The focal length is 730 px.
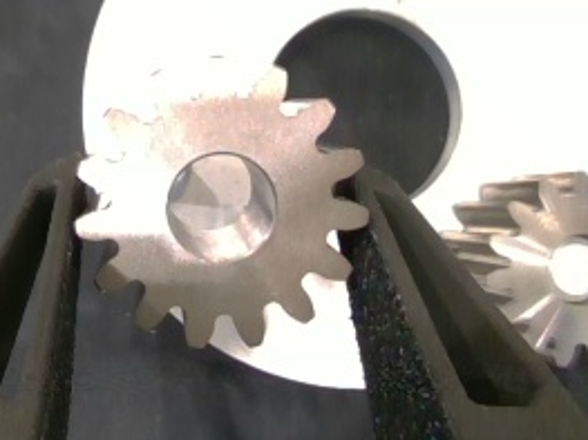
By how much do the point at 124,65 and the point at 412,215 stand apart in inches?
3.62

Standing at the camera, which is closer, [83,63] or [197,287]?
[197,287]

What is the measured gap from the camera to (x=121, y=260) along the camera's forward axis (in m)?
0.101

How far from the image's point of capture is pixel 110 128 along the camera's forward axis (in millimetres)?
101

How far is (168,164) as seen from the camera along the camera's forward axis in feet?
0.334

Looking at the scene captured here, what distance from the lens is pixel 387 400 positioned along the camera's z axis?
0.100m

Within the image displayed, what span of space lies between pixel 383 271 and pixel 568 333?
0.082m

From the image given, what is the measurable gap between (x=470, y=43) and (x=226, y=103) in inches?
4.23

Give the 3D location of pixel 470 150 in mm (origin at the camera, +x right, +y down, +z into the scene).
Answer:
(43, -17, 194)

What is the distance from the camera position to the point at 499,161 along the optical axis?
7.70 inches

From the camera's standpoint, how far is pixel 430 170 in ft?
0.650

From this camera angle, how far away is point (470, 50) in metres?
0.193

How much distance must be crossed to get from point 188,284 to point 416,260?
0.031m

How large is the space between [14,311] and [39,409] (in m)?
0.021

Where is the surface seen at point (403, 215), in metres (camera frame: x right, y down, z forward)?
(0.015, -0.001, 0.107)

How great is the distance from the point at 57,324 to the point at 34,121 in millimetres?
105

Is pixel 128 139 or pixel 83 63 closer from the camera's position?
pixel 128 139

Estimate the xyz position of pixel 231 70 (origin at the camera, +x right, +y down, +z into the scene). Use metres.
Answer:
(-0.009, -0.021, 0.103)

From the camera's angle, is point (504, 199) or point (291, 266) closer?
point (291, 266)

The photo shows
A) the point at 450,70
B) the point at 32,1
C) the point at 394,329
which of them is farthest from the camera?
the point at 450,70

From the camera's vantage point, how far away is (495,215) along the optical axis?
174 mm

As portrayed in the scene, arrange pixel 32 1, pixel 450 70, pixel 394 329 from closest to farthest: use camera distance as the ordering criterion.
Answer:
pixel 394 329
pixel 32 1
pixel 450 70

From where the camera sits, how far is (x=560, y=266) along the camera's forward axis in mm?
167
